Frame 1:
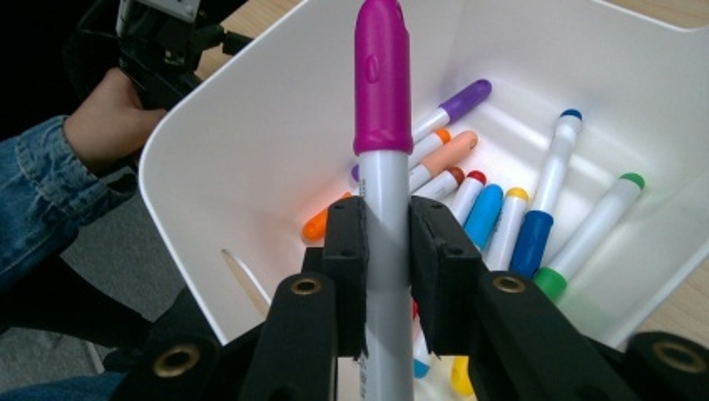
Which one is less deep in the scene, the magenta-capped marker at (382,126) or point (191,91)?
The magenta-capped marker at (382,126) sits closer.
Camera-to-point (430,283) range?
It's about 7.6 centimetres away.
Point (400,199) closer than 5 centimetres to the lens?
Nope.
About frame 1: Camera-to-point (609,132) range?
The depth is 24.7 centimetres.
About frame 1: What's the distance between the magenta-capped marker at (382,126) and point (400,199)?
Somewhere around 1.9 centimetres.
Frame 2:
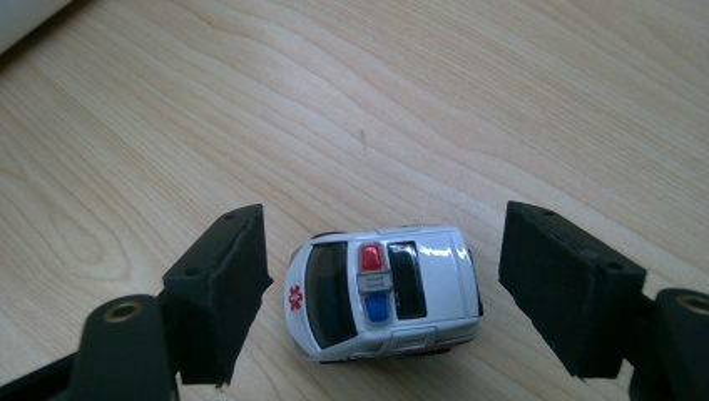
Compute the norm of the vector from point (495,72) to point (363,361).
My estimate is 14.0 centimetres.
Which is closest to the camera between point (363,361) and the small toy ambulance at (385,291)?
The small toy ambulance at (385,291) is closest.
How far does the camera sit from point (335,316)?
Roughly 10.2 centimetres.
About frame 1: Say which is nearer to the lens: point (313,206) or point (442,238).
The nearer one is point (442,238).
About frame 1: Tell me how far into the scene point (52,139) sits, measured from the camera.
30.0 centimetres, roughly.
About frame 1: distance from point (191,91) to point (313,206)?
Around 14.4 centimetres.
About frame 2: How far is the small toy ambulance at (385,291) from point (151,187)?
11.2 centimetres or so.
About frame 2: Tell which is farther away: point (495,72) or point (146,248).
Point (495,72) is deeper.
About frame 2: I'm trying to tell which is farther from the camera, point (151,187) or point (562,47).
Point (562,47) is the farther one.
